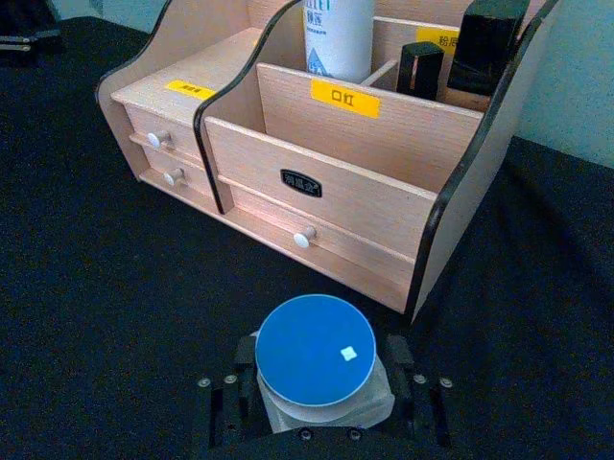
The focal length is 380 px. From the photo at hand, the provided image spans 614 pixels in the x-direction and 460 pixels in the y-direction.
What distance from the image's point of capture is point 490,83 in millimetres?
206

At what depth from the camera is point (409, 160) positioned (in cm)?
24.2

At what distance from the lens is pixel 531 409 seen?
192 millimetres

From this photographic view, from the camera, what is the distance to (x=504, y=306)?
234 millimetres

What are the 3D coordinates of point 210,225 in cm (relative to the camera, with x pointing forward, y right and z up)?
(30.8, -7.7, 0.4)

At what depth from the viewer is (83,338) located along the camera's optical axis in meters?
0.244

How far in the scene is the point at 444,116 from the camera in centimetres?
20.9

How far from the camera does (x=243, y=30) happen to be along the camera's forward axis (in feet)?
1.266

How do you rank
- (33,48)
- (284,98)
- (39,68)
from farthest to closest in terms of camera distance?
1. (39,68)
2. (33,48)
3. (284,98)

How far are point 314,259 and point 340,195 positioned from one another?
66 millimetres

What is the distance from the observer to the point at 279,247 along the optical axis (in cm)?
27.6

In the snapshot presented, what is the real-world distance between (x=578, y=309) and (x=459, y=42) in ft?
0.568

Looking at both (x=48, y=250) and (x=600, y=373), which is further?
(x=48, y=250)

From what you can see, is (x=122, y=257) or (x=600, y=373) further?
(x=122, y=257)

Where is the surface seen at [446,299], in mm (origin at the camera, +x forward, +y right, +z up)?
(242, 91, -45)

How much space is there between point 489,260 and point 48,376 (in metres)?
0.293

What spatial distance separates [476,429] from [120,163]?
37.5 cm

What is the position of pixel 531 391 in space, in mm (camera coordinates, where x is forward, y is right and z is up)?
(198, 120, -86)

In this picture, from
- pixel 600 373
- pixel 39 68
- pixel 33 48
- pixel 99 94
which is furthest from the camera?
pixel 39 68

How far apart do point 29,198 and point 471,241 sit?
0.388 meters

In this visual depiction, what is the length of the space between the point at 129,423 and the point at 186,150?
0.190 meters

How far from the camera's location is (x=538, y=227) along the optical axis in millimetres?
274
